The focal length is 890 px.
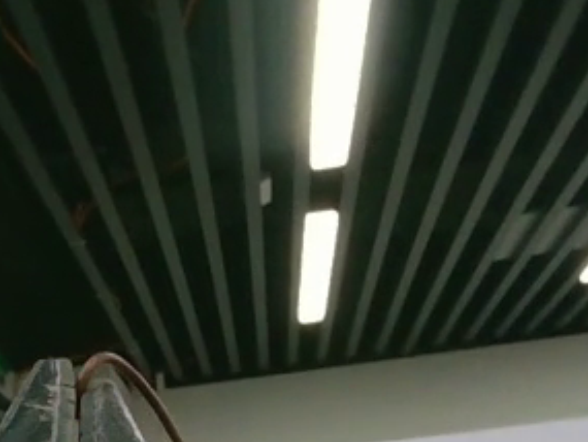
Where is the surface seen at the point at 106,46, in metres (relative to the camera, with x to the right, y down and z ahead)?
(-0.442, -0.411, 2.085)

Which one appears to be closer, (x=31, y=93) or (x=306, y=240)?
(x=31, y=93)

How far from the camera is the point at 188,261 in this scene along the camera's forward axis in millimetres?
3272

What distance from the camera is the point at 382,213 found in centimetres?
315.5

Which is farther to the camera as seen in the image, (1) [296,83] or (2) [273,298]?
(2) [273,298]

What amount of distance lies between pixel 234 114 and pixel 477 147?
83.3cm

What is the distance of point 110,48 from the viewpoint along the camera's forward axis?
82.66 inches

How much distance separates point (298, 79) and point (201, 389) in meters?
2.244

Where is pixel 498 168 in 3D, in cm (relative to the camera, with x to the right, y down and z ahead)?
(60.5, -15.6, 298.8)

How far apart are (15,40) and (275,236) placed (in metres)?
1.386

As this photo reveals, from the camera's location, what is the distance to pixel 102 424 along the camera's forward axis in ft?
0.370

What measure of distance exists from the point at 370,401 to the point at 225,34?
2.532 metres

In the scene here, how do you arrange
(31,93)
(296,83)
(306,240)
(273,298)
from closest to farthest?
(31,93) → (296,83) → (306,240) → (273,298)

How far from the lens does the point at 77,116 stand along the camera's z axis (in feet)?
7.667

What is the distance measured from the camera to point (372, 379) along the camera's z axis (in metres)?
4.314

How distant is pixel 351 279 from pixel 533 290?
0.756 metres

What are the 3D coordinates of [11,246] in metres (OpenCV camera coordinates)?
(-0.957, 0.084, 2.926)

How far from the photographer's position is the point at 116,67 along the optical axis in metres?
2.176

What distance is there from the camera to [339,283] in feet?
11.853

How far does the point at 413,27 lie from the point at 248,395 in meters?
2.377

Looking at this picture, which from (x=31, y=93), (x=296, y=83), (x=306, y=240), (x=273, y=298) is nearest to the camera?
(x=31, y=93)

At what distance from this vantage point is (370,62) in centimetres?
242.8

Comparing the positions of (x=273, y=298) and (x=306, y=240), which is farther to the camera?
(x=273, y=298)
